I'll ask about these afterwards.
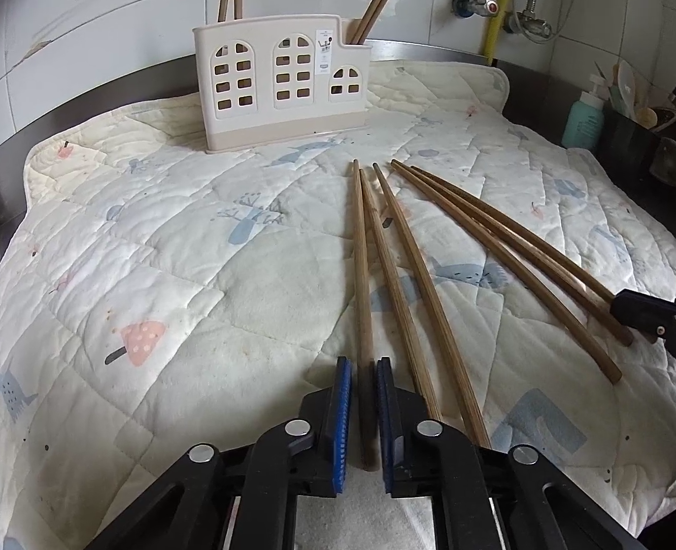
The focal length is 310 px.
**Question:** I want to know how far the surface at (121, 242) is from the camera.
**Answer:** 191 millimeters.

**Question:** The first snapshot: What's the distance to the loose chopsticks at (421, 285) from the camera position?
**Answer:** 156 millimeters.

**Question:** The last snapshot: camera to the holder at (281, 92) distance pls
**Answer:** 281 millimeters.

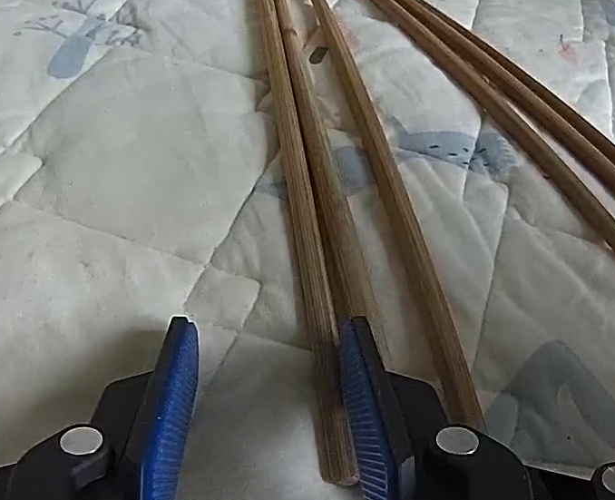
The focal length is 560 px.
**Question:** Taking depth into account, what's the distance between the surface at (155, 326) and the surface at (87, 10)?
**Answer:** 144 millimeters.

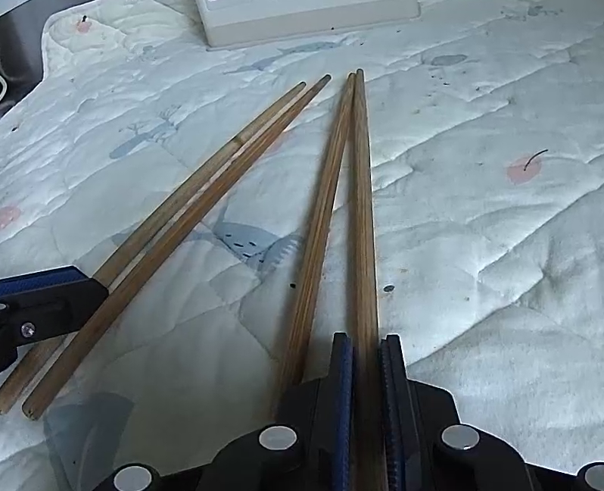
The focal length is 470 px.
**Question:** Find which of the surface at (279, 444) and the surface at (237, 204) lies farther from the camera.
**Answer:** The surface at (237, 204).

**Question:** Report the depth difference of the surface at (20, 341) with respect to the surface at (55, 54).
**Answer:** -382 millimeters.

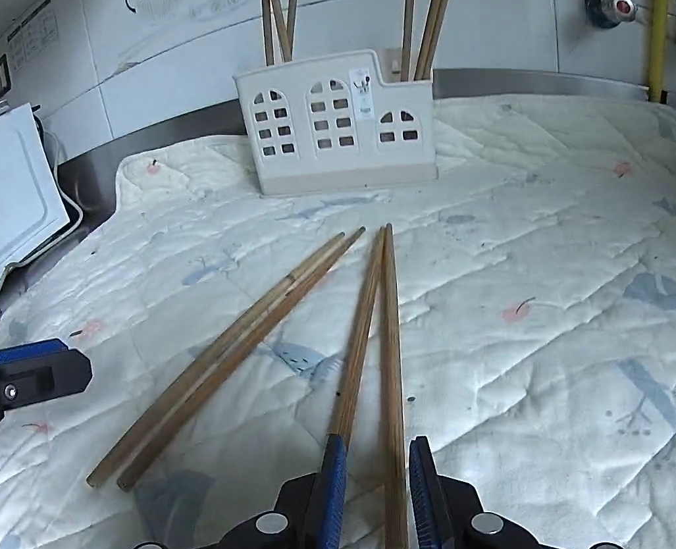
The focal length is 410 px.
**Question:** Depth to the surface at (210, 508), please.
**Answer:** 130 millimeters.

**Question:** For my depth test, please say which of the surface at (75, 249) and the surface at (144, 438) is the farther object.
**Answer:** The surface at (75, 249).

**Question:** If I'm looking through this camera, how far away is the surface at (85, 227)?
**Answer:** 618 millimeters.

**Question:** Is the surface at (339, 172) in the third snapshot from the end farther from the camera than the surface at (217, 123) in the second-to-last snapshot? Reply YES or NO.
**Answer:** NO.

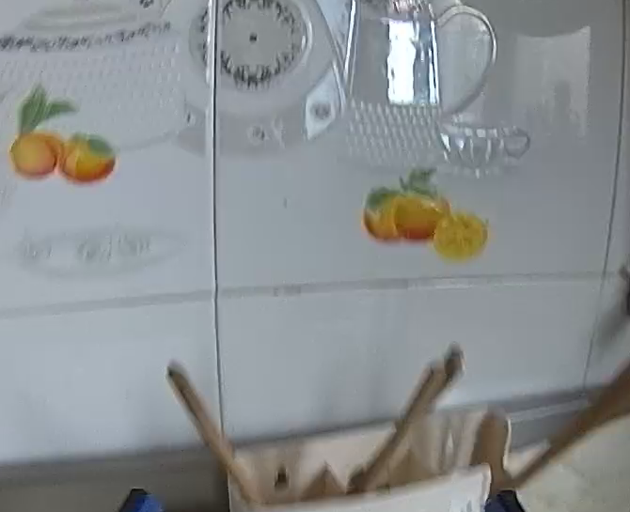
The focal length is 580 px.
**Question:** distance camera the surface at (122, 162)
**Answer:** 334 millimeters.

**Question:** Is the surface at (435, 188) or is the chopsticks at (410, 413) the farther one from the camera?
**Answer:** The surface at (435, 188).

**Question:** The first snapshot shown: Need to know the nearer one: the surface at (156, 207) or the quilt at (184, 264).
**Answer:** The quilt at (184, 264).

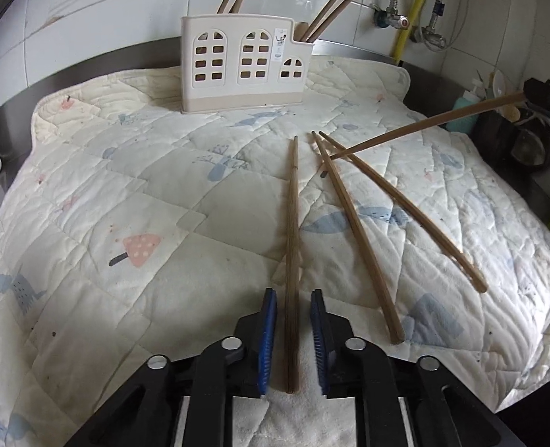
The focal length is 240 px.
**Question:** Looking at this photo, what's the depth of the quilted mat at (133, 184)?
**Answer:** 184 millimeters.

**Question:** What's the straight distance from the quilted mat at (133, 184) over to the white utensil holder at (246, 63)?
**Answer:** 220 millimeters.

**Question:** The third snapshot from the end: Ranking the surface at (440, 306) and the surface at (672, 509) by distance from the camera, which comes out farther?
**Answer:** The surface at (440, 306).

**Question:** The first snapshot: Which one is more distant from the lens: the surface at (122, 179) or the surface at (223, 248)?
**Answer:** The surface at (122, 179).

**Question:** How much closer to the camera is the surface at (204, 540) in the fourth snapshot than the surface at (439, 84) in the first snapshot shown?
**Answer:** 285 millimeters.

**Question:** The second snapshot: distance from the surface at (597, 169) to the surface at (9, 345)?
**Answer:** 203 millimeters.

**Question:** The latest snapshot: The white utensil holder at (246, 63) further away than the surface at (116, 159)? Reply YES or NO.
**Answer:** YES.

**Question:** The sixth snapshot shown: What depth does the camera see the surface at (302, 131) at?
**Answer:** 278 millimeters.

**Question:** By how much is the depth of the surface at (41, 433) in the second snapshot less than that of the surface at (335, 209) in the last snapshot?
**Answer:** 72 millimeters.

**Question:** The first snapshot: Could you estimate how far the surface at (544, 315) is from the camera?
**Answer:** 143 millimeters.

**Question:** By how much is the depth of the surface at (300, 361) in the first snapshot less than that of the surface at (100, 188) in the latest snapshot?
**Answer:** 51 millimeters.

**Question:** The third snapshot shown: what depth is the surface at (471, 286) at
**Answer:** 137 millimeters.

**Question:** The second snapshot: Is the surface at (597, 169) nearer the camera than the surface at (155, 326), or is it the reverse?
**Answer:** The surface at (155, 326).

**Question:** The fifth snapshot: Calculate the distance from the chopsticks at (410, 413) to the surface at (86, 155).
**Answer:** 237 millimeters.

